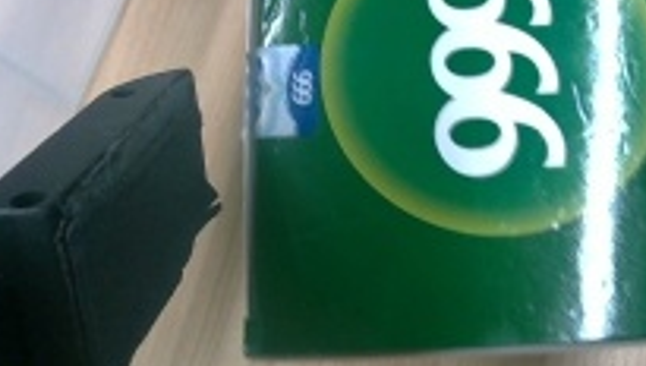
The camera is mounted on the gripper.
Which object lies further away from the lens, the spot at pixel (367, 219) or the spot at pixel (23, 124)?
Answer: the spot at pixel (23, 124)
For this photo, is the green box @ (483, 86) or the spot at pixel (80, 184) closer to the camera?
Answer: the spot at pixel (80, 184)
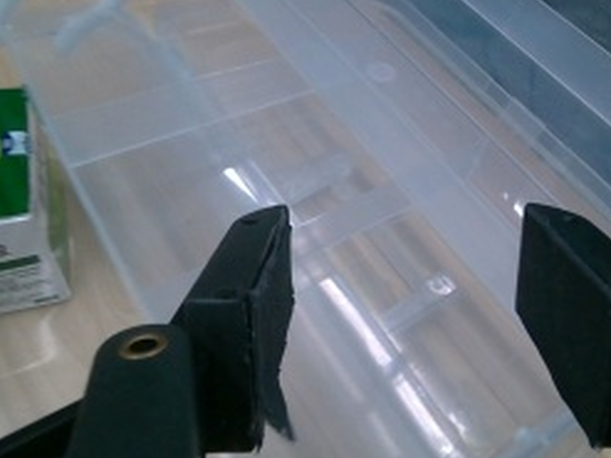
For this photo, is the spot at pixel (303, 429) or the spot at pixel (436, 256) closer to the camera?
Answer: the spot at pixel (303, 429)
